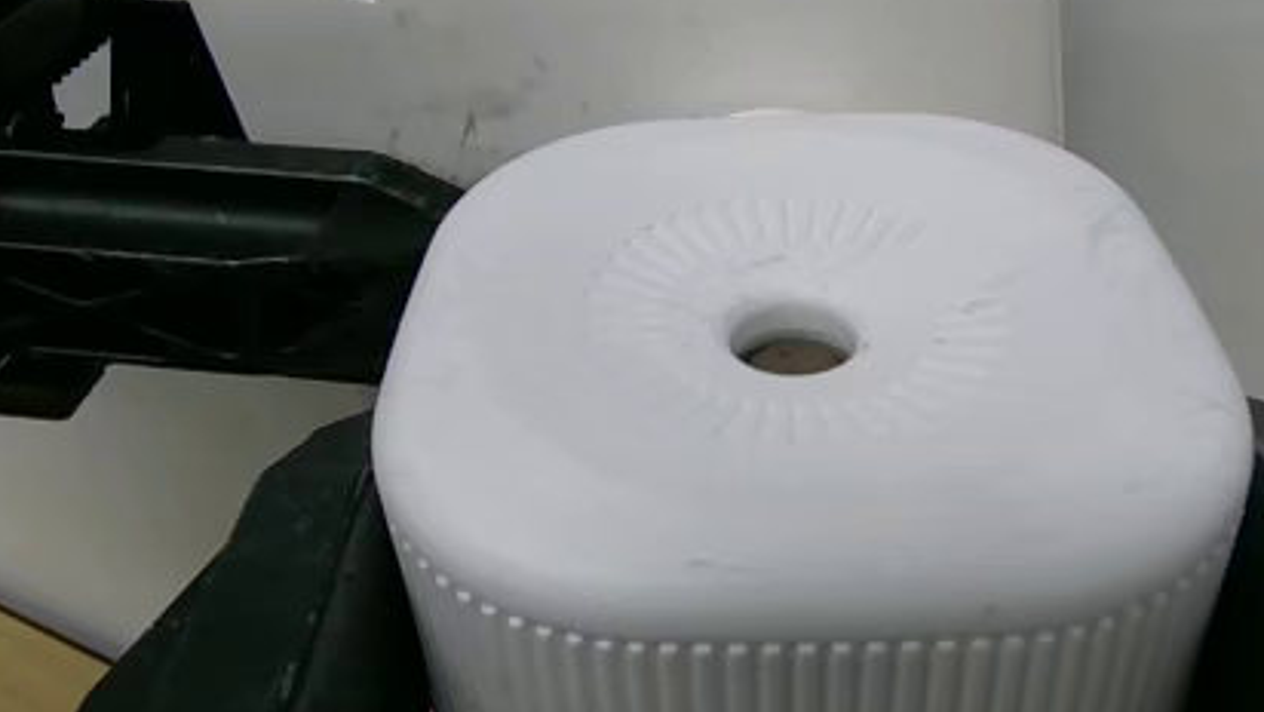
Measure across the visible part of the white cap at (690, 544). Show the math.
True span ≈ 4.9 cm
Endpoints: (400, 544), (1228, 544)
Span in pixels = 1228 - 400 = 828 px
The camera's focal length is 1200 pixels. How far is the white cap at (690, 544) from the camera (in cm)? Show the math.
Depth = focal length * true span / span in pixels = 1200 * 4.9 / 828 = 7.1 cm
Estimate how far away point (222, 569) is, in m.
0.071
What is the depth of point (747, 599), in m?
0.064
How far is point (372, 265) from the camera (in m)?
0.118
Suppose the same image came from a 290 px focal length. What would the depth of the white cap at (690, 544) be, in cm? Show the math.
Depth = focal length * true span / span in pixels = 290 * 4.9 / 828 = 1.7 cm
